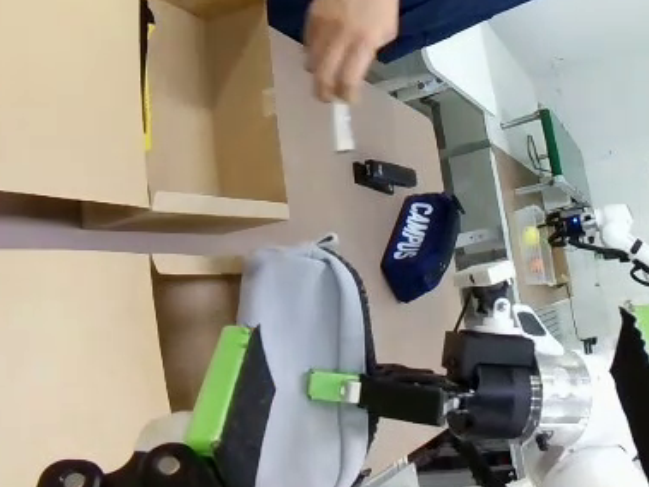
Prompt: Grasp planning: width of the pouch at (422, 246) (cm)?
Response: About 10.9 cm.

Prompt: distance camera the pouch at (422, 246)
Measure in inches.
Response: About 38.7 in.

